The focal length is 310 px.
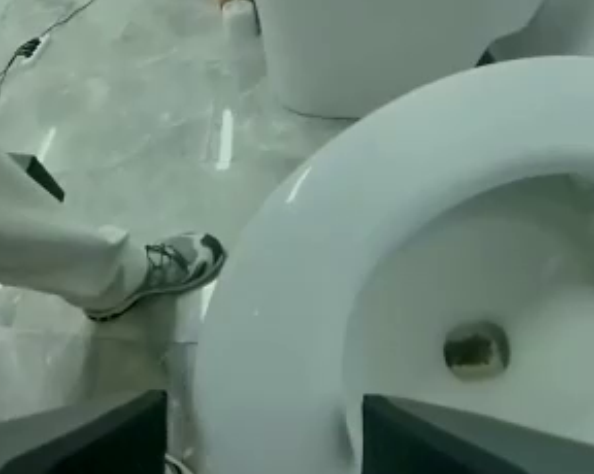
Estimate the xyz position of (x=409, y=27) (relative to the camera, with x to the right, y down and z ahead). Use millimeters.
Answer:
(209, -374, 495)

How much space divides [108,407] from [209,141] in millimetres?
706

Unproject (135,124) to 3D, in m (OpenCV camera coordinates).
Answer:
(-0.425, -0.304, 0.737)

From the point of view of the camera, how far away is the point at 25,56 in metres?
0.925

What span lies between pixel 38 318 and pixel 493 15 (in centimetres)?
109.0

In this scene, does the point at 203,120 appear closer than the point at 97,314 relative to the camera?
No

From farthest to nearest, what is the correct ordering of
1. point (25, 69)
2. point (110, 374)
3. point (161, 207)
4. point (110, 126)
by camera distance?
point (25, 69)
point (110, 126)
point (161, 207)
point (110, 374)

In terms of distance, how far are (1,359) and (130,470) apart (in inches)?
31.22

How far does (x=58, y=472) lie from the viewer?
0.134 feet

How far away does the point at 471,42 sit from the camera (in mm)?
503

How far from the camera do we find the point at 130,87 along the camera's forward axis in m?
0.801

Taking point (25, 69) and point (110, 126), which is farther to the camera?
point (25, 69)

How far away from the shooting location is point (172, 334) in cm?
54.5

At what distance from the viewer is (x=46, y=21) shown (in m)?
1.046

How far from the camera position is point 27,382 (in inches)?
19.09

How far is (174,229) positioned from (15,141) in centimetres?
71.6

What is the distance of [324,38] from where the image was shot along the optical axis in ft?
1.757
